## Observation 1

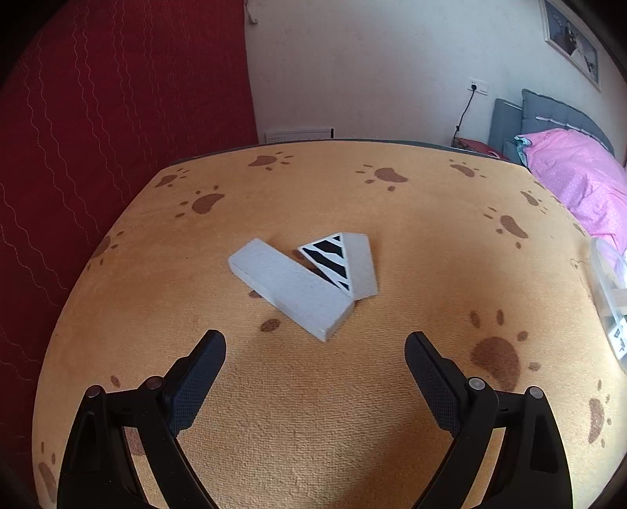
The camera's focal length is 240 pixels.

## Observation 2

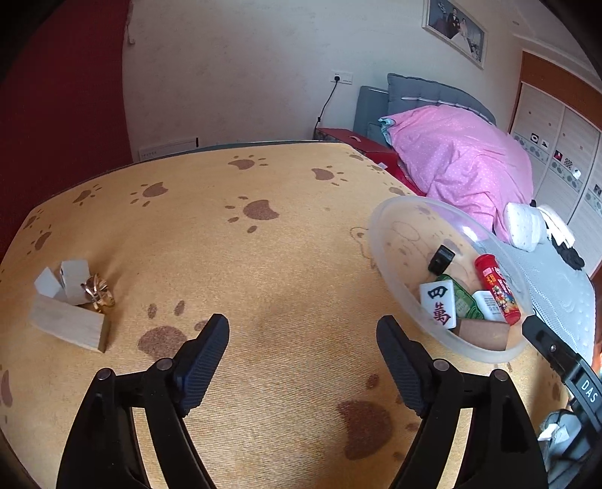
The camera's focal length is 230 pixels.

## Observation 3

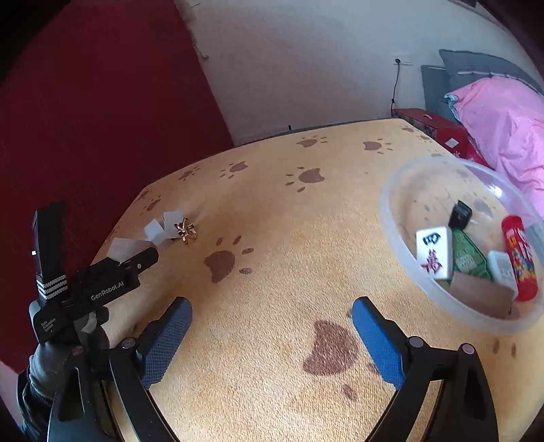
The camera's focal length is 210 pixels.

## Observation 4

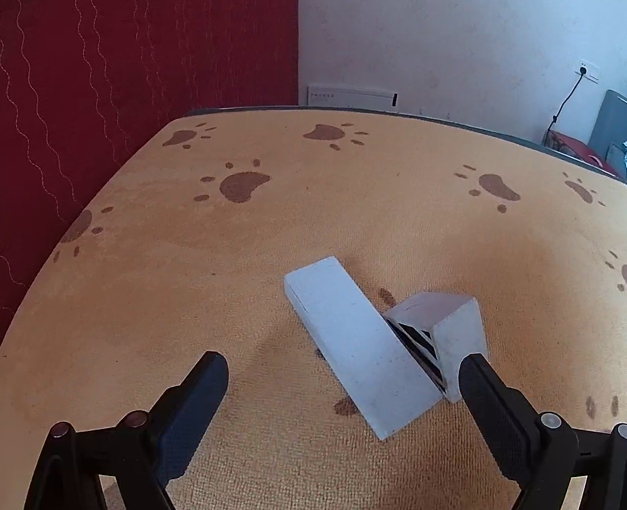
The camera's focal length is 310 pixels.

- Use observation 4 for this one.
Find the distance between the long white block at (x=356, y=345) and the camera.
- 126mm
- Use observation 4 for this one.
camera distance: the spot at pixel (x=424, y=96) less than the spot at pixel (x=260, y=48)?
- no
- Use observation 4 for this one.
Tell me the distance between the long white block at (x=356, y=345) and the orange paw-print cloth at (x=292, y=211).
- 113mm
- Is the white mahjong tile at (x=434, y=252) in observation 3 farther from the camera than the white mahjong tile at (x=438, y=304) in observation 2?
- no
